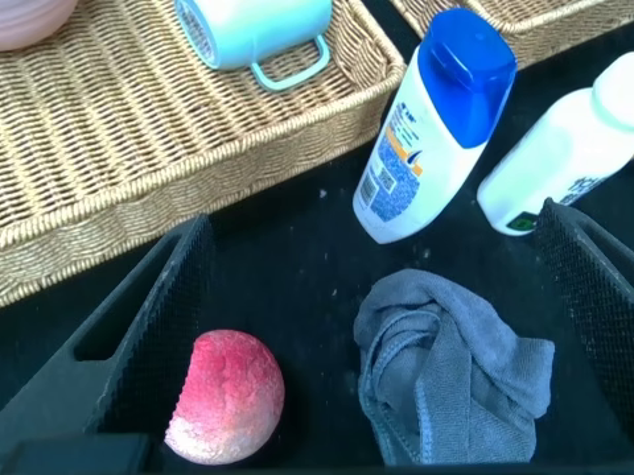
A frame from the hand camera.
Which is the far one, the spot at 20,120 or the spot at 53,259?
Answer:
The spot at 20,120
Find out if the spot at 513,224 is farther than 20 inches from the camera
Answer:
No
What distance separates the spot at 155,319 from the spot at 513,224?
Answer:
Approximately 11.7 inches
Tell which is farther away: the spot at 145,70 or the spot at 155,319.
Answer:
The spot at 145,70
